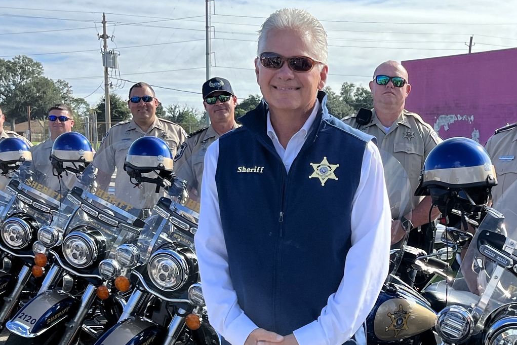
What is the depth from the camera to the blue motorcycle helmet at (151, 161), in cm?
418.4
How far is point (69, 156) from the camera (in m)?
4.930
